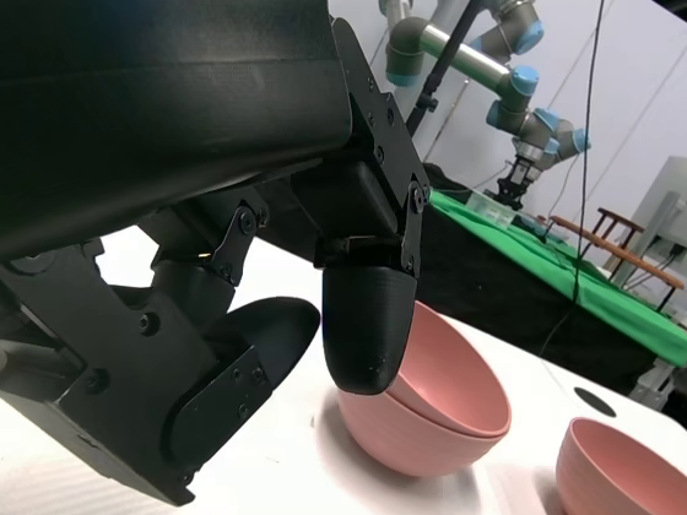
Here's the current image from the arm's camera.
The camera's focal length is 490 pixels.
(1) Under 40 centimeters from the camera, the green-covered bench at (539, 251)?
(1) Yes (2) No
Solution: (2)
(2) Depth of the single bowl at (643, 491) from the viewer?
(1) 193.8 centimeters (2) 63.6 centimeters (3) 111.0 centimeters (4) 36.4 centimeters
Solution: (4)
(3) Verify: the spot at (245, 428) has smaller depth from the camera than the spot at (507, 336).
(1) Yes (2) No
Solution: (1)
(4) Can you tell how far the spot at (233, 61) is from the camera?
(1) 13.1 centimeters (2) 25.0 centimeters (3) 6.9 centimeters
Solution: (3)
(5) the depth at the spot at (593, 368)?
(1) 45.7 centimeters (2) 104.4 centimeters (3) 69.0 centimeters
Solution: (2)
